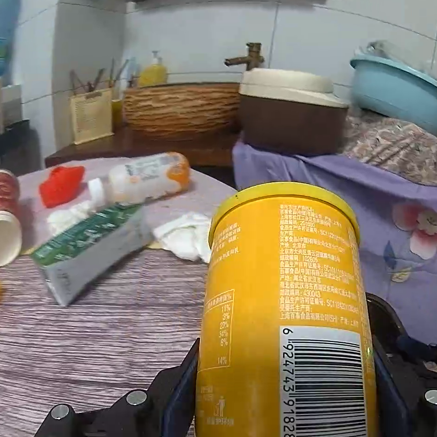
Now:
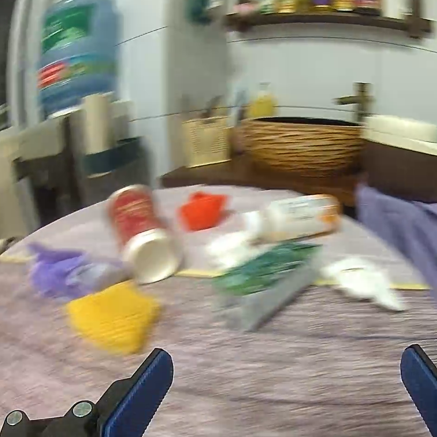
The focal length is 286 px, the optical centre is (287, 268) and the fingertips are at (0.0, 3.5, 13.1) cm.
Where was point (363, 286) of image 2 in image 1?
[186, 246]
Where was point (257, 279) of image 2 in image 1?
[64, 247]
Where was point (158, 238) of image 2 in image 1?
out of view
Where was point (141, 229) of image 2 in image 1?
out of view
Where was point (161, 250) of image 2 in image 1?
[8, 232]
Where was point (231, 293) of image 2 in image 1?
[39, 265]
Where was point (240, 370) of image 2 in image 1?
[54, 349]
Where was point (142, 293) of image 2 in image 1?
out of view
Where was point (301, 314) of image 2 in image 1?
[124, 282]
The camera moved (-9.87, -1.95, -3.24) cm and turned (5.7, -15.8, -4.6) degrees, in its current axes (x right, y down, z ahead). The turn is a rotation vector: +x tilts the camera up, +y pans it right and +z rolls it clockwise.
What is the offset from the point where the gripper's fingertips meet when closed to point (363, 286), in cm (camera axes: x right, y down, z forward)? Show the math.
Same point in image 1: (186, 246)
Lens distortion: small
Without the rotation = (186, 246) rotated by (-5.7, 15.8, 4.6) degrees = (270, 271)
Parallax in x = 270 - 363 = -93 px
Pixels from centre = 270 - 287 = -17 px
Depth = (focal length × move right - pixels from centre × move ahead) / parallax = (286 × (-9.87) - (-17) × (-3.24)) / (-93) = (-2822.82 - 55.08) / (-93) = -2877.9 / (-93) = 30.9 cm
Right of the camera ≈ 8.5 cm
Down from the camera ≈ 2.1 cm
Offset = (right, down, depth) - fingertips = (8.5, 2.1, 30.9) - (0.0, 3.5, 13.1) = (8.5, -1.4, 17.8) cm
Between the fingers? no
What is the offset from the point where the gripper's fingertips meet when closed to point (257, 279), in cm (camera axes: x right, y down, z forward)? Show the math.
Same point in image 1: (64, 247)
Lens distortion: too large to triangulate
Estimated depth ≈ 26.0 cm
Right of the camera = (x - centre x) × depth / focal length = (257 - 287) × 26.0 / 286 = -2.7 cm
Down from the camera = (y - centre y) × depth / focal length = (279 - 268) × 26.0 / 286 = 1.0 cm
Offset = (right, down, depth) - fingertips = (-2.7, 1.0, 26.0) - (0.0, 3.5, 13.1) = (-2.7, -2.5, 12.9) cm
Between the fingers? no
